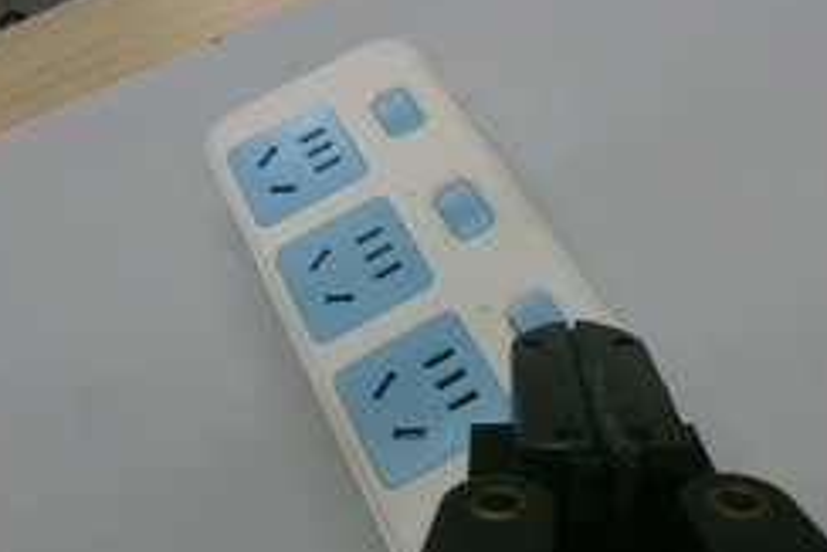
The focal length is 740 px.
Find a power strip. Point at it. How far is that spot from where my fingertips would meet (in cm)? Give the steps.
Where the fingertips would meet: at (574, 381), depth ≈ 11.4 cm
Power strip: at (415, 265), depth ≈ 18.8 cm
Forward = object depth - fingertip depth = 18.8 - 11.4 = 7.4 cm
Right of the fingertips ≈ -3.4 cm
Down from the fingertips ≈ -2.5 cm
Distance = √(forward² + right² + down²) = √(7.4² + (-3.4)² + (-2.5)²) = 8.5 cm
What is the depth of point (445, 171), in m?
0.201
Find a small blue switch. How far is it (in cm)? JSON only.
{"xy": [530, 306], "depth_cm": 17.9}
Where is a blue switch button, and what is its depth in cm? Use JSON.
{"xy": [459, 201], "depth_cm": 19.6}
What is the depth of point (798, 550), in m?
0.065
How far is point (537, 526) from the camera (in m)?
0.069
